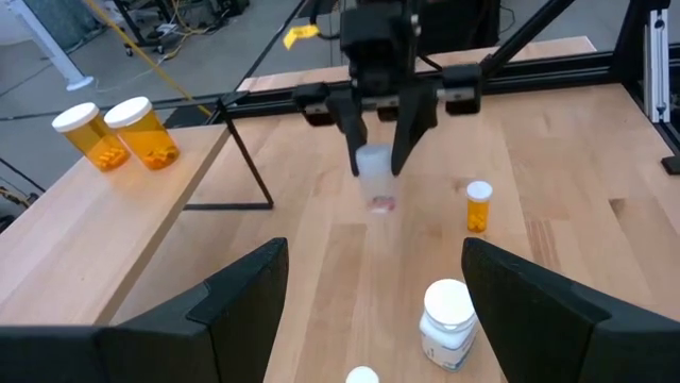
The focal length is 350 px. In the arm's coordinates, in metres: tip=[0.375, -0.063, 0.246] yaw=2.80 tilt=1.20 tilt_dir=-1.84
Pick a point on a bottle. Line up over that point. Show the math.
Bottle: at (374, 176)
Going straight down, the gripper lands: below the picture
Gap right in the picture ≈ -0.002 m
Gap up in the picture ≈ 0.169 m
Picture right, in the arm's axes = (cos(yaw), sin(yaw)) = (cos(2.80), sin(2.80)) = (-0.942, 0.335)
Picture up, in the arm's axes = (-sin(yaw), cos(yaw)) = (-0.335, -0.942)
Move = gap right × picture right + gap up × picture up = -0.002 × (-0.942, 0.335) + 0.169 × (-0.335, -0.942) = (-0.055, -0.160) m
New position = tip + move = (0.375, -0.063) + (-0.055, -0.160) = (0.320, -0.223) m
Distance to move = √((-0.055)² + (-0.160)²) = 0.169 m
Lined up already (within 0.02 m)? 0.169 ≥ 0.02, so no
